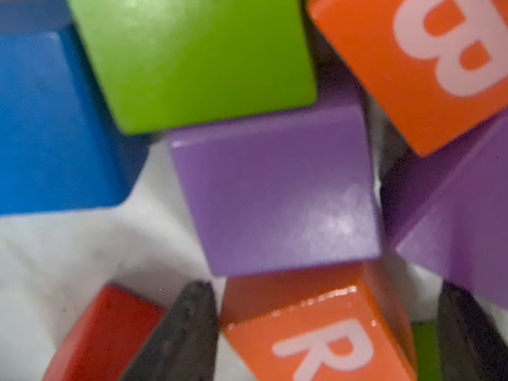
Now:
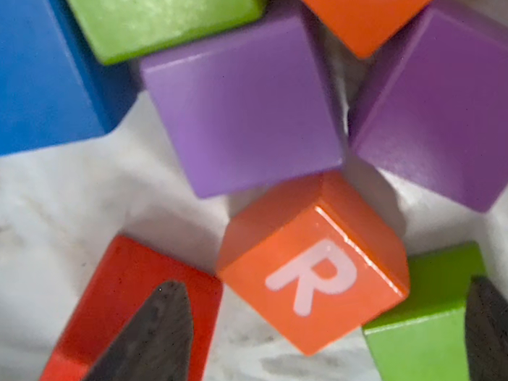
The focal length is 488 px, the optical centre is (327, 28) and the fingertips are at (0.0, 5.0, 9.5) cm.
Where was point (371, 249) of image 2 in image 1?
[391, 332]
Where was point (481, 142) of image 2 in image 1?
out of view
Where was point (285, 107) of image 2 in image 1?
[325, 195]
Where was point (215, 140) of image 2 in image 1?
[241, 219]
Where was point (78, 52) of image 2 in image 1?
[95, 116]
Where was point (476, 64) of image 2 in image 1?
out of view
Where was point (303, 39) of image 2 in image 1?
[360, 130]
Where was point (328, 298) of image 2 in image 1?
[334, 373]
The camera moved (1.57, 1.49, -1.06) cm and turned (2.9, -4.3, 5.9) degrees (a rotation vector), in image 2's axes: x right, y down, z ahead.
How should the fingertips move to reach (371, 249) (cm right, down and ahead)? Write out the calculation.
In image 1: (391, 332)
Lens distortion: small
Corrected for the turn = (391, 332) rotated by (-2.9, 4.3, -5.9) degrees = (465, 362)
Disparity in y = 362 - 249 = 113 px
Pixels from centre = 362 - 28 = 334 px
Depth = (focal length * move down - pixels from centre * move ahead) / disparity = (488 * 1.49 - 334 * (-1.06)) / 113 = (727.12 - (-354.04)) / 113 = 1081.16 / 113 = 9.6 cm
Right of the camera ≈ 0.9 cm
Down from the camera ≈ 4.0 cm
From the fingertips = (right, down, depth) - fingertips = (0.9, 4.0, 9.6) - (0.0, 5.0, 9.5) = (0.9, -1.0, 0.1) cm
If I closed now, would that point be between the fingertips? yes
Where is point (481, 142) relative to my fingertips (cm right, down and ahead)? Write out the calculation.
In image 1: out of view, so can't triangulate
Estimated depth ≈ 8.7 cm
Right of the camera = (x - centre x) * depth / focal length = (481 - 327) * 8.7 / 488 = 2.7 cm
Down from the camera = (y - centre y) * depth / focal length = (142 - 28) * 8.7 / 488 = 2.0 cm
From the fingertips = (right, down, depth) - fingertips = (2.7, 2.0, 8.7) - (0.0, 5.0, 9.5) = (2.7, -3.0, -0.8) cm
If I closed now, would that point be between the fingertips? no
